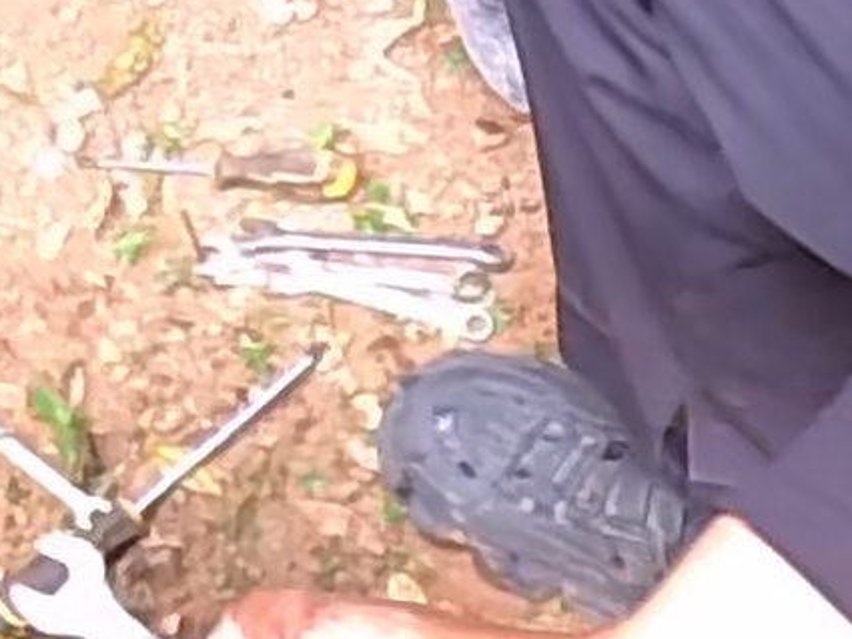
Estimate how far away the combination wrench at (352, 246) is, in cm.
92.7
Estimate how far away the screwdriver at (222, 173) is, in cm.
96.1
